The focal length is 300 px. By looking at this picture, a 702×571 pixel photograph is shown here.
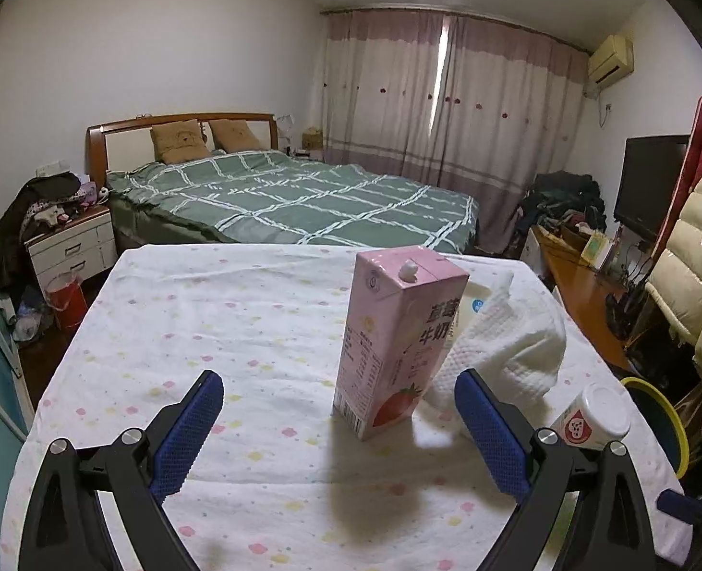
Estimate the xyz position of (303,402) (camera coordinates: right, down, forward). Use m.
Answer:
(-0.035, 0.087, 0.206)

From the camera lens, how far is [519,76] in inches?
81.15

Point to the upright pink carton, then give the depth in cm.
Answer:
[396,343], 14.3 cm

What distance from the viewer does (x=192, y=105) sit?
189.4 cm

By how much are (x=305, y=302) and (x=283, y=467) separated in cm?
18.7

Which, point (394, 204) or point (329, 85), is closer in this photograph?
point (394, 204)

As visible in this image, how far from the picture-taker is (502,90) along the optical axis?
2.226 metres

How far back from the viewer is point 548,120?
7.092 feet

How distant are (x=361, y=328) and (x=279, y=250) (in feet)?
0.806

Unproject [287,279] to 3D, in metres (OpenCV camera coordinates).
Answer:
(-0.073, -0.007, 0.339)

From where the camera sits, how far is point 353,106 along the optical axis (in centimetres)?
296.0

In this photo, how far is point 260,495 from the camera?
0.448 feet

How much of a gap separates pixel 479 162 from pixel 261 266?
298.0 centimetres

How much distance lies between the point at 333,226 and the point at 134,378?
96.2 centimetres

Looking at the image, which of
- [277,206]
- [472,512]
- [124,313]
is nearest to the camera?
[472,512]

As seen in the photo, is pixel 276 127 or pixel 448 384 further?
pixel 276 127

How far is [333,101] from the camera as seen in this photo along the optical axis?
3.009 meters

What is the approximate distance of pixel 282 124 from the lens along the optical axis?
113.99 inches
